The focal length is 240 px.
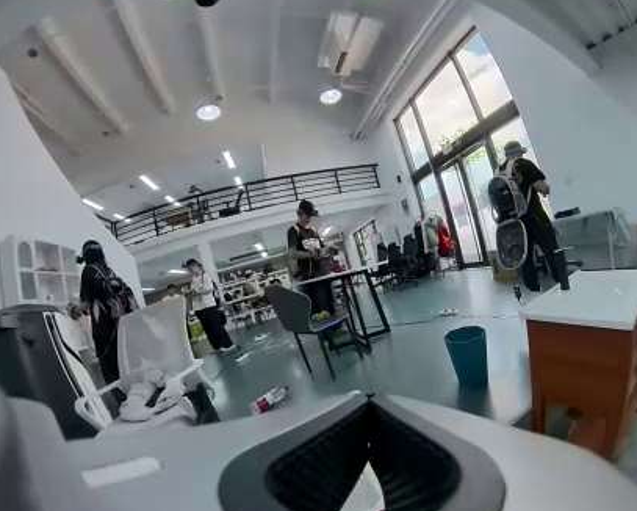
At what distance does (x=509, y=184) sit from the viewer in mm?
1554

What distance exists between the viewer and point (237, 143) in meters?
6.521

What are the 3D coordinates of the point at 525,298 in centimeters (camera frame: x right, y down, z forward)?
(200.9, 39.7, 173.6)

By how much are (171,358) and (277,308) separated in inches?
33.92

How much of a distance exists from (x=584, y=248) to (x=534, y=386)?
2.191 m

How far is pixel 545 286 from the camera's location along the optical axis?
1843 mm

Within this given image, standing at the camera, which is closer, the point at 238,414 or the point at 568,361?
the point at 568,361

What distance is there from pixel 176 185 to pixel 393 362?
770.3 cm

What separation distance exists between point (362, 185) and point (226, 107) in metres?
4.504

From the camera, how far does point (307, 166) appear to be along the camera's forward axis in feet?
22.062

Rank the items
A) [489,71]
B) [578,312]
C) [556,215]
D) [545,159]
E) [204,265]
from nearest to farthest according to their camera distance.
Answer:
[578,312]
[556,215]
[545,159]
[489,71]
[204,265]

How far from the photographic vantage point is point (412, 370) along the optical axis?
4.379 feet

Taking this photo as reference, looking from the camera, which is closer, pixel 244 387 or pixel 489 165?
pixel 244 387

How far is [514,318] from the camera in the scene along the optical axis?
1.451m

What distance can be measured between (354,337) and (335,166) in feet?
19.470

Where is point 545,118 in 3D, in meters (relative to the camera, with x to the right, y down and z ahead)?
(2.723, -1.870, 1.928)

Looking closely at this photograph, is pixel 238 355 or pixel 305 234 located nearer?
pixel 305 234

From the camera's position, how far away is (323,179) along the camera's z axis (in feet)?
21.819

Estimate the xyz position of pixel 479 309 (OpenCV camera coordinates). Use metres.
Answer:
(1.591, 0.528, 1.955)

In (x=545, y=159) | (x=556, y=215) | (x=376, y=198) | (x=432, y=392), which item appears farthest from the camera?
(x=376, y=198)

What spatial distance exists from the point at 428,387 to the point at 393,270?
14.287 feet

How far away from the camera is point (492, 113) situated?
2.929 meters

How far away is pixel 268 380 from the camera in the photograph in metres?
1.963
